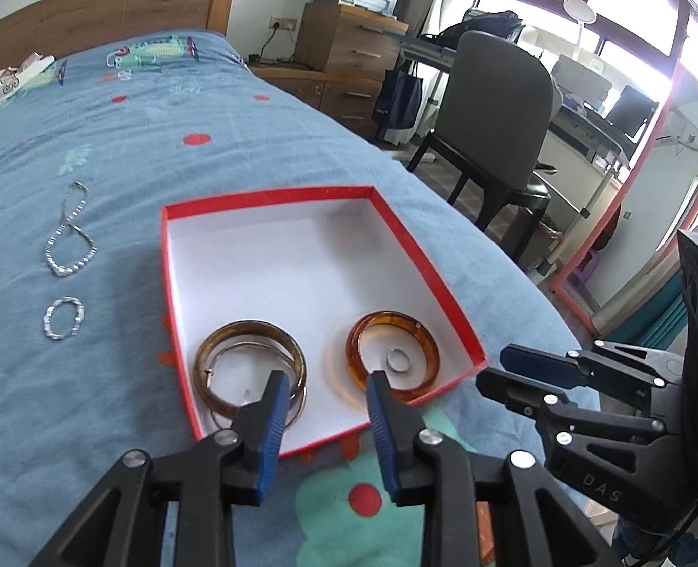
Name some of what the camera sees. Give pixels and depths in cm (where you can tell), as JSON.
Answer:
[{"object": "silver bracelet", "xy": [63, 317]}, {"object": "thin metal bangle", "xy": [252, 348]}, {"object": "blue bed", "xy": [130, 123], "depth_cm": 39.8}, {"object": "silver chain", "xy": [69, 233]}]

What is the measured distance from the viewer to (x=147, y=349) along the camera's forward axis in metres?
0.175

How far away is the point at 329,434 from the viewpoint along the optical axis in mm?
183

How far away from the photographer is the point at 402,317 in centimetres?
24.7

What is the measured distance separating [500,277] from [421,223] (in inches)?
4.54

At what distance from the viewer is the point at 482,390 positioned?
0.515 feet

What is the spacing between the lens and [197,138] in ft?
1.279

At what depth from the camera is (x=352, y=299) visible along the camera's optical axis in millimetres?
259

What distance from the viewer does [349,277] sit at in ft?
0.896

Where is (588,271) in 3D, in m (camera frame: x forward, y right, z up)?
(1.573, 1.558, 0.097)

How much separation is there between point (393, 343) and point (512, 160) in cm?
83.7

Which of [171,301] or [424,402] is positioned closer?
[171,301]

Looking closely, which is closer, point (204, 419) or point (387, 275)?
point (204, 419)

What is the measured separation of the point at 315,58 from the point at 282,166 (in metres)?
1.483

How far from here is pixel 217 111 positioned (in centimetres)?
48.9

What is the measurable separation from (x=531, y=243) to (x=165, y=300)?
4.717 feet

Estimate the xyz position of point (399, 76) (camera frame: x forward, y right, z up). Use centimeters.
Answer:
(133.0, 27.6, 106.2)

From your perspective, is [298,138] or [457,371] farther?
[298,138]
